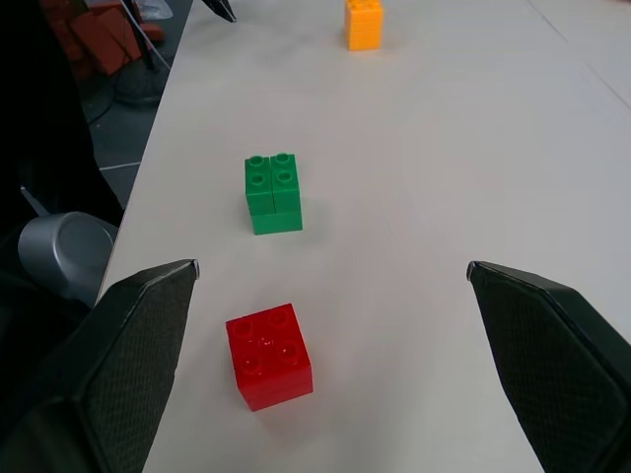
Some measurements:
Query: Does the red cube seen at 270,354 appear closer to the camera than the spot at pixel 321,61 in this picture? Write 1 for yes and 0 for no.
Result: 1
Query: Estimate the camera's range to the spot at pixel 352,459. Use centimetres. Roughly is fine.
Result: 16 centimetres
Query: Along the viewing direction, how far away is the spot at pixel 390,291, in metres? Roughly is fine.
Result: 0.21 metres
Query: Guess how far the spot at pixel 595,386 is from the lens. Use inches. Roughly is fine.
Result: 2 inches
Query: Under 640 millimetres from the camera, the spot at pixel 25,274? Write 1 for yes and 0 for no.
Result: 1
